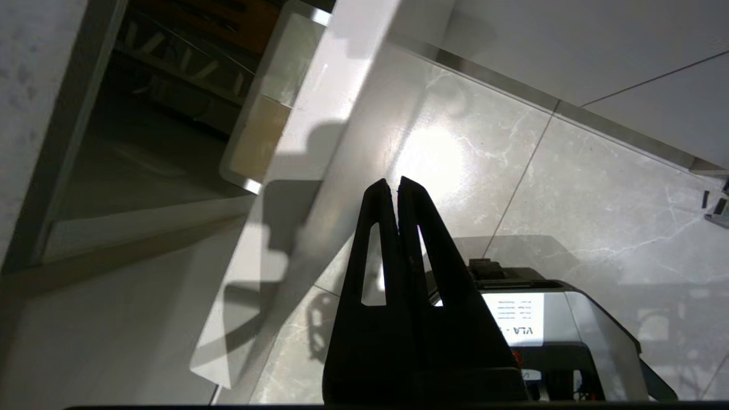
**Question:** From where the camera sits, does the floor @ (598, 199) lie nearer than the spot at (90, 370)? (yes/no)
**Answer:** no

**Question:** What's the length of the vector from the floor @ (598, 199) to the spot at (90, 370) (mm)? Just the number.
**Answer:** 932

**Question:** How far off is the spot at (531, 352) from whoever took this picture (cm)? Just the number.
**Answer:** 63.3

